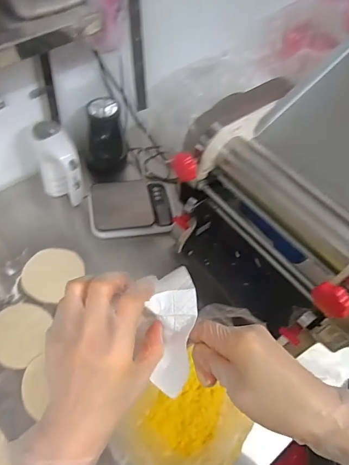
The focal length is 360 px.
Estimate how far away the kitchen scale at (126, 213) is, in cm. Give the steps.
Opposite edges: (88, 211), (174, 204)
Actual size ≈ 20.7 cm
Size in pixels = √((174 - 88)² + (211 - 204)²) = 86 px
Depth = focal length × actual size / size in pixels = 360 × 20.7 / 86 = 86.7 cm
